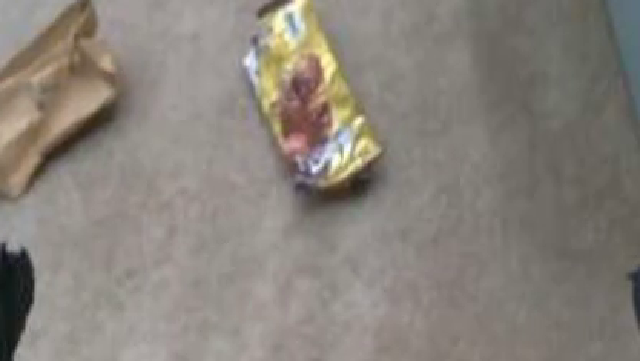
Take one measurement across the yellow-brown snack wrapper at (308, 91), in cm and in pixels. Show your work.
Physical size ≈ 7.6 cm
Endpoints: (261, 114), (343, 75)
Size in the image = sqrt((343 - 261)^2 + (114 - 75)^2) = 91 px
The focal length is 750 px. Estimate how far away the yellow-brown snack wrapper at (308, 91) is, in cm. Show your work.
Depth = focal length * physical size / size in the image = 750 * 7.6 / 91 = 62.6 cm
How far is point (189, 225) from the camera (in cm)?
60.9
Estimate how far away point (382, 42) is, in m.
0.70
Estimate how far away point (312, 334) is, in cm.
52.9
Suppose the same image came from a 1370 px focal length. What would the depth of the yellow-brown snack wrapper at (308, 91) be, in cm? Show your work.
Depth = focal length * physical size / size in the image = 1370 * 7.6 / 91 = 114.4 cm
